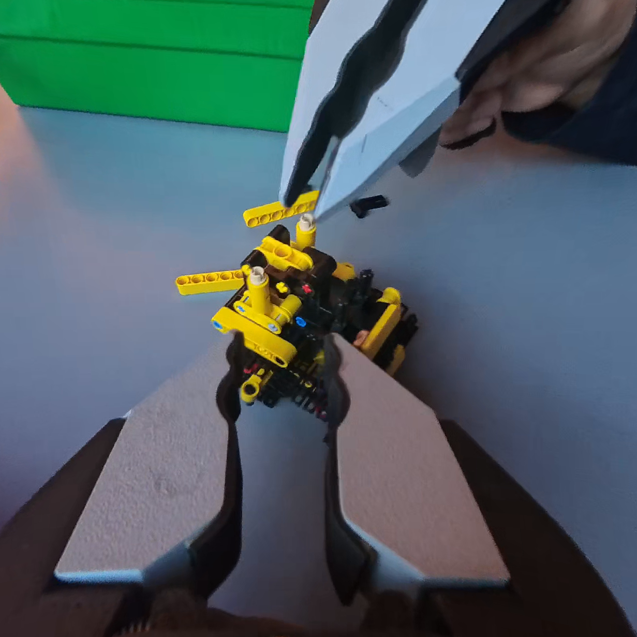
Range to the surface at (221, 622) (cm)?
13.6 centimetres
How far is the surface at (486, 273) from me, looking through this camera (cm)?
24.7 centimetres
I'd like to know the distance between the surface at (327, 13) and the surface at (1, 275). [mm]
221 millimetres
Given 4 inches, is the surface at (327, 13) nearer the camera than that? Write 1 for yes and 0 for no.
0
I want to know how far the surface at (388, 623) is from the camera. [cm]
5.3 centimetres
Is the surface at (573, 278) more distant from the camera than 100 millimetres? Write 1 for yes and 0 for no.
1
